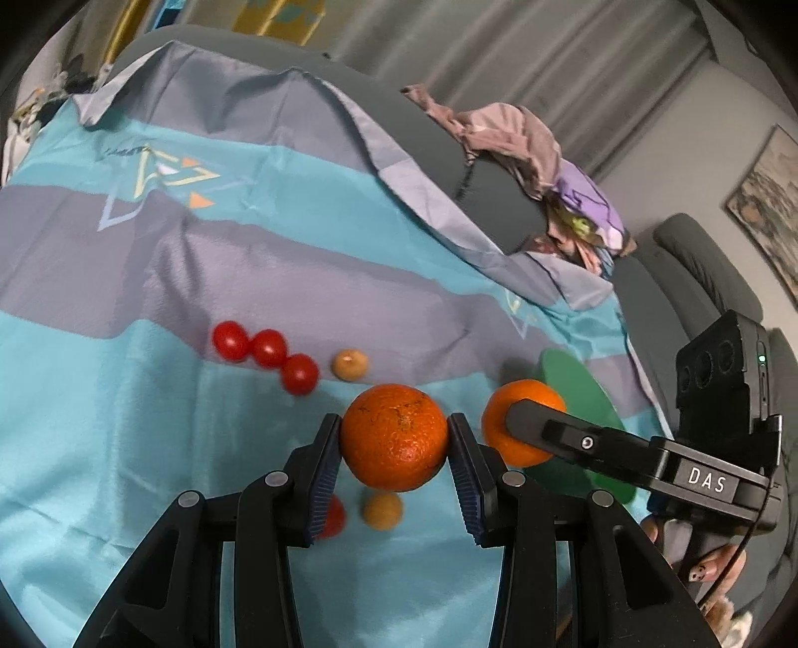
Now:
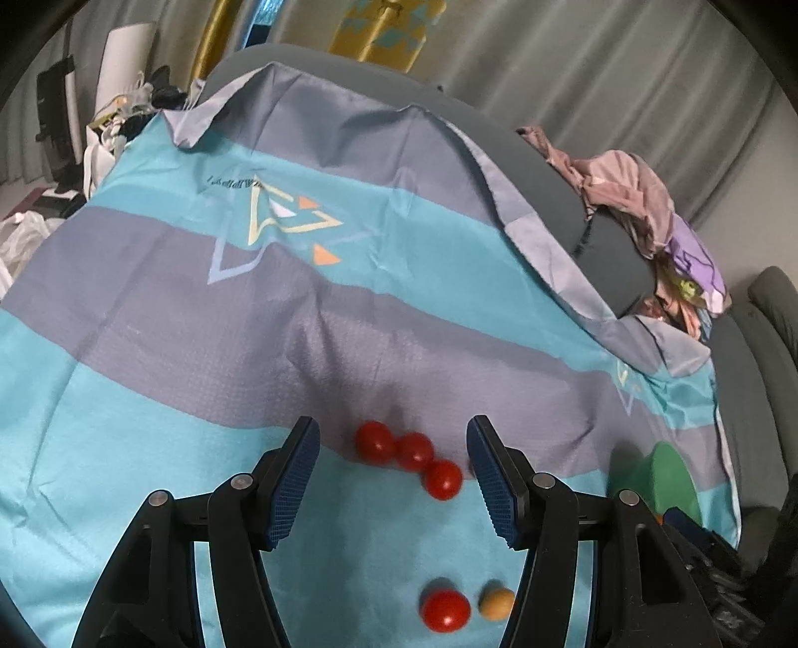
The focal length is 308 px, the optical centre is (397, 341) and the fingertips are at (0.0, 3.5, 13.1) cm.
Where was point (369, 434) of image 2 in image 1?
[223, 331]
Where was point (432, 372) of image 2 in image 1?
[293, 284]
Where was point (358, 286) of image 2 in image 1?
[226, 220]
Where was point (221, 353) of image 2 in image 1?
[104, 283]
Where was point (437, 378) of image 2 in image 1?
[298, 288]
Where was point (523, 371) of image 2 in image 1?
[386, 282]
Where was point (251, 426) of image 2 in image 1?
[121, 336]
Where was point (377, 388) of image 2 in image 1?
[237, 297]
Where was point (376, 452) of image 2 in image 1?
[229, 348]
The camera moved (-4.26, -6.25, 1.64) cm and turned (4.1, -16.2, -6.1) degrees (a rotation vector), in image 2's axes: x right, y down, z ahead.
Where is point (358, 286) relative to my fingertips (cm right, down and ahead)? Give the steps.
Same point in image 1: (226, 220)
Lens distortion: too large to triangulate
Depth ≈ 28.1 cm
Right of the camera = (x − centre x) × depth / focal length = (358 − 397) × 28.1 / 308 = -3.6 cm
Down from the camera = (y − centre y) × depth / focal length = (286 − 341) × 28.1 / 308 = -5.0 cm
Offset = (right, down, depth) − fingertips = (-3.6, -5.0, 28.1) − (0.0, 3.5, 13.1) = (-3.6, -8.5, 15.0) cm
Would closing now pinch that exact spot? no
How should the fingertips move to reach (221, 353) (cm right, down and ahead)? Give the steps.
Same point in image 1: (104, 283)
Lens distortion: too large to triangulate
Depth ≈ 19.5 cm
Right of the camera ≈ -12.6 cm
Down from the camera ≈ 0.8 cm
Offset = (right, down, depth) − fingertips = (-12.6, 0.8, 19.5) − (0.0, 3.5, 13.1) = (-12.6, -2.7, 6.4) cm
Would closing now pinch that exact spot? no
